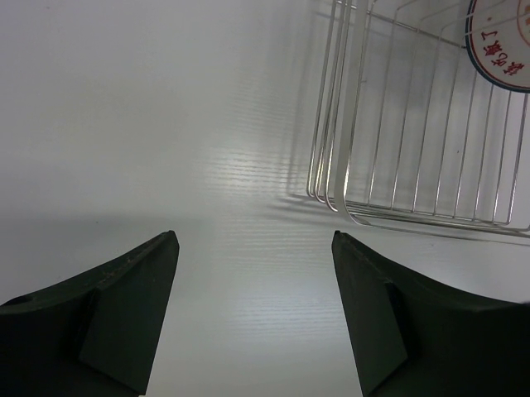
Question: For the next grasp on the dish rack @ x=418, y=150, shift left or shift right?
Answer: right

